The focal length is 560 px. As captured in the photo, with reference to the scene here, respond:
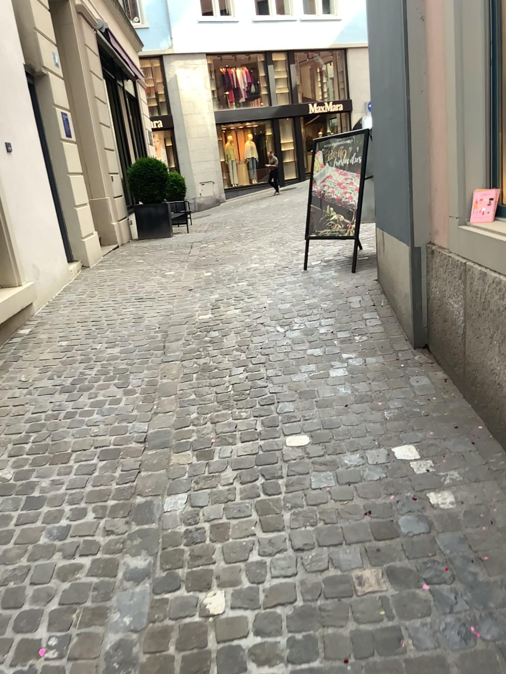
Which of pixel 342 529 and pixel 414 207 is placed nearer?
pixel 342 529

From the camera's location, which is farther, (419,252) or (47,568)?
(419,252)

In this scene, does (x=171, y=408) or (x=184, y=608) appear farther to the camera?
(x=171, y=408)

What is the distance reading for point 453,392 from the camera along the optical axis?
2.77m

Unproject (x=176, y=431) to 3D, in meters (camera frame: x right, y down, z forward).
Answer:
(-0.37, 0.51, 2.79)

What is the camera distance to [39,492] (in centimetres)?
242

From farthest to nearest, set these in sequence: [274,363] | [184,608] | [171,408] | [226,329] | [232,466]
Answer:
[226,329]
[274,363]
[171,408]
[232,466]
[184,608]

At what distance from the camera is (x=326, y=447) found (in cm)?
249

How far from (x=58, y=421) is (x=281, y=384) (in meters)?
1.23

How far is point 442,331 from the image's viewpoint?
286 centimetres

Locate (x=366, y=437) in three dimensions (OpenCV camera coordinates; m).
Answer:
(0.52, 0.49, 2.53)

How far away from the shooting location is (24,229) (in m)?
4.73

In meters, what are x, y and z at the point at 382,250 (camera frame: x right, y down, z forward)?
(0.92, -0.56, 3.93)

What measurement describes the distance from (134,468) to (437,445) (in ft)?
4.39

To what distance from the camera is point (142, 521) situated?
219 centimetres

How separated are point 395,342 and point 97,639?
2327 mm

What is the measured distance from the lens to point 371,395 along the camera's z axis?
2871 mm

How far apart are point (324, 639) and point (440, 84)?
242 centimetres

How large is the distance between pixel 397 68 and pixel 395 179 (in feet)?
2.02

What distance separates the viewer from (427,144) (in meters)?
2.91

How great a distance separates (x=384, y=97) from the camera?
10.8 feet

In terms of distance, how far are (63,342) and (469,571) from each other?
3175 millimetres

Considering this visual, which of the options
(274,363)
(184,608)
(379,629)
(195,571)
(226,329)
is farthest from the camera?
(226,329)
